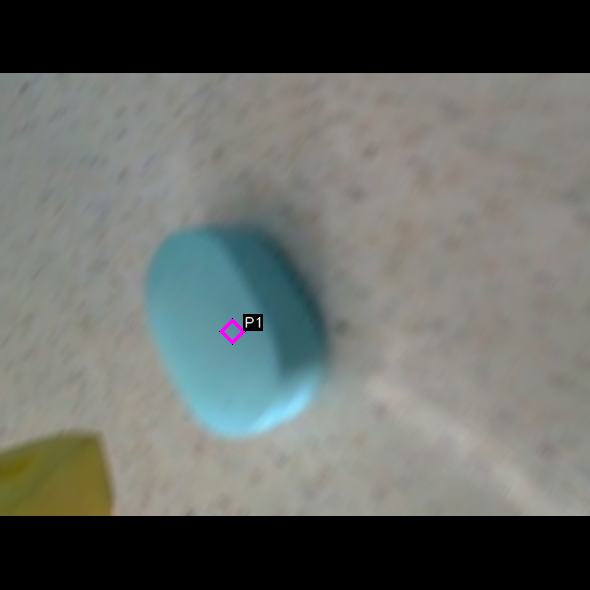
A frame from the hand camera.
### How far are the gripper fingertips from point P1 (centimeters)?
9.6 centimetres

